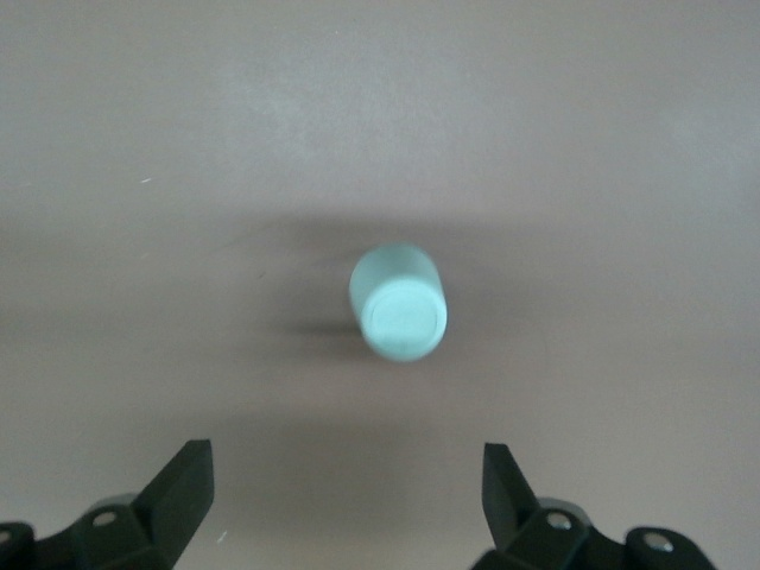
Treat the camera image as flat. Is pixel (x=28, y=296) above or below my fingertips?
Above.
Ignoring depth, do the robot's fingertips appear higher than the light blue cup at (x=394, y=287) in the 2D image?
No.
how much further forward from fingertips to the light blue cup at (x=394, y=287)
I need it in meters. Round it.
0.13m.
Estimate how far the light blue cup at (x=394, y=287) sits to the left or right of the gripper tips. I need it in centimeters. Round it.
2cm to the right.
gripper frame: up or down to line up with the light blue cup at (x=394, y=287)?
Up.
